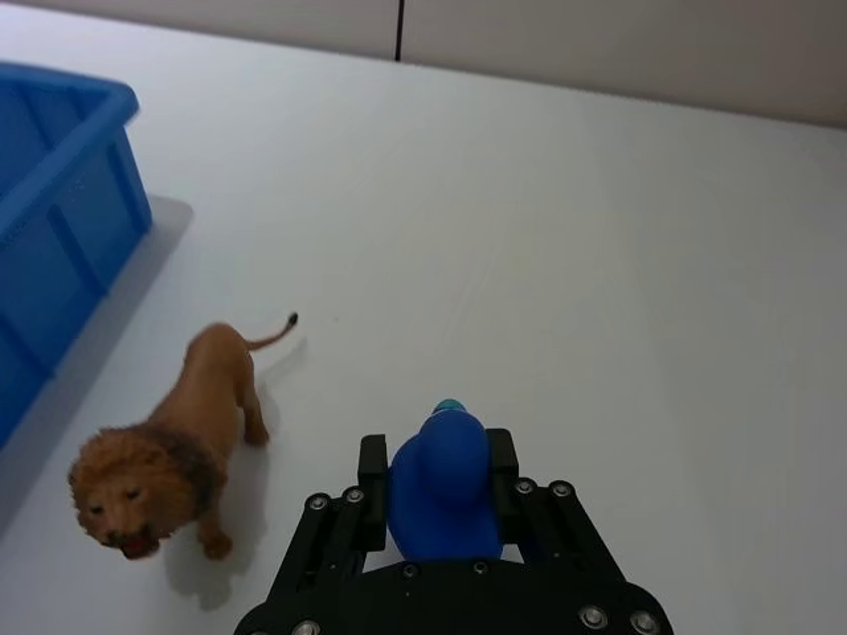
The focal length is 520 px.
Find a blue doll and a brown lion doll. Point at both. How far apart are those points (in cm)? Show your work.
Blue doll: pixel (444, 502), depth: about 15.3 cm
Brown lion doll: pixel (167, 457), depth: about 13.5 cm
Gap across the image: about 7.5 cm
Depth gap = 15.3 - 13.5 = 1.8 cm
Total distance = sqrt(gap across the image^2 + depth gap^2) = sqrt(7.5^2 + 1.8^2) = 7.7 cm
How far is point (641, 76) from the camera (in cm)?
44.2
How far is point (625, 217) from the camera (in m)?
0.34
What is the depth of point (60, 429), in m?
0.21
